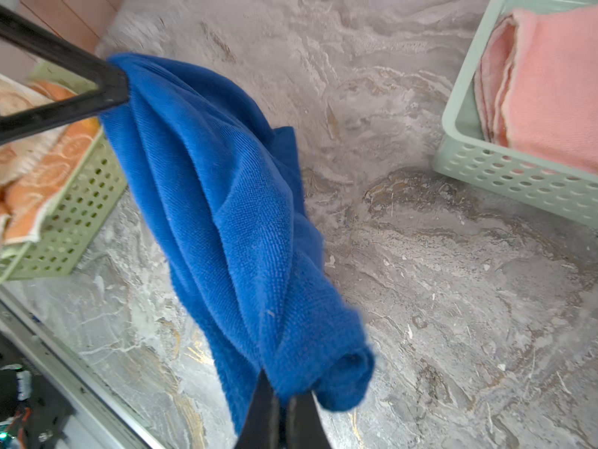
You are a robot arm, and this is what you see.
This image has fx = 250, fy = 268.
Q1. pixel (94, 261) vs the towel located at (230, 213), which is further away
A1. Looks like pixel (94, 261).

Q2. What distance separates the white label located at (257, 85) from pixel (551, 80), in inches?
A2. I can't answer that: there isn't a white label in the photo.

Q3. Tell me how far it is between pixel (222, 133) and pixel (28, 359). (Unit: inches)
A3. Roughly 18.9 inches.

